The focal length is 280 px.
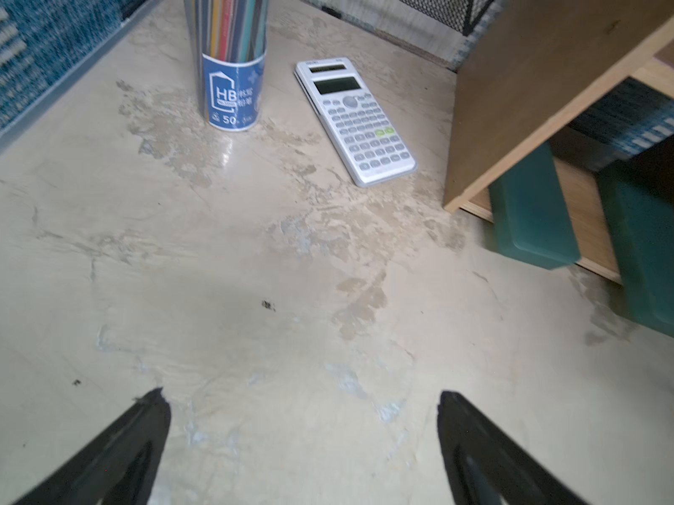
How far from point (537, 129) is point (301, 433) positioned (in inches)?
10.72

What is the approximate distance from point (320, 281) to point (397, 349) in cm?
8.3

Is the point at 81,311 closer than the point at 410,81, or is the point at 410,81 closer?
the point at 81,311

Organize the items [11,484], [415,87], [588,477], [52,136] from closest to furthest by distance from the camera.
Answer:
[11,484]
[52,136]
[588,477]
[415,87]

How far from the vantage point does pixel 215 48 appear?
20.4 cm

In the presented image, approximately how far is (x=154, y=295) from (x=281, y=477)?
14.8 centimetres

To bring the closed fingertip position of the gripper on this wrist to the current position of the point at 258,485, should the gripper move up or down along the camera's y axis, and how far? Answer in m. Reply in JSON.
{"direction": "down", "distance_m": 0.092}

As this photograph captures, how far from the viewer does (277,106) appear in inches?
12.11

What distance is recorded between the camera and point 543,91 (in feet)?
0.786

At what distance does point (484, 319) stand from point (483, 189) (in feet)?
0.425

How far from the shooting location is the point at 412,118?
373mm

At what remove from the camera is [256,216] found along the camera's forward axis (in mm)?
250

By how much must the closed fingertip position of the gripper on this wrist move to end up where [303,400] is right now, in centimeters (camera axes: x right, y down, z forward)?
(-1.6, 5.3, 11.2)

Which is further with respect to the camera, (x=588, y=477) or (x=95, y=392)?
(x=588, y=477)

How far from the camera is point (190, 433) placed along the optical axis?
0.582 feet

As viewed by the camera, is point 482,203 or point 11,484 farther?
point 482,203

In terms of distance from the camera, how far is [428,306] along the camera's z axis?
27.3 centimetres

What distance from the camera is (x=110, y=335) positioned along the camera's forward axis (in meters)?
0.181

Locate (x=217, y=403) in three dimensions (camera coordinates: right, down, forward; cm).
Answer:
(-8.3, 9.7, 18.9)

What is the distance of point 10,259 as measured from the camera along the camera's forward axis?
0.574 feet

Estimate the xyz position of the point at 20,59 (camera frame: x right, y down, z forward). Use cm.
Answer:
(-31.4, -18.0, 24.2)

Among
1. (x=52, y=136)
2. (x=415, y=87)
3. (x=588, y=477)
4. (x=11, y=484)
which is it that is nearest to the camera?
(x=11, y=484)

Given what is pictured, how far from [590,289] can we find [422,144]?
0.241 m

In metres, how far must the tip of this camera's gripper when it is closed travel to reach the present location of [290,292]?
0.143

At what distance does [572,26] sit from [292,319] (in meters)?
0.307

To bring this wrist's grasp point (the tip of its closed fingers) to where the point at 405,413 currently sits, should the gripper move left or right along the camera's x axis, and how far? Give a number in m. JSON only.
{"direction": "right", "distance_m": 0.061}

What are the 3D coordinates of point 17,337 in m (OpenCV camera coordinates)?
(-0.207, 0.052, 0.162)
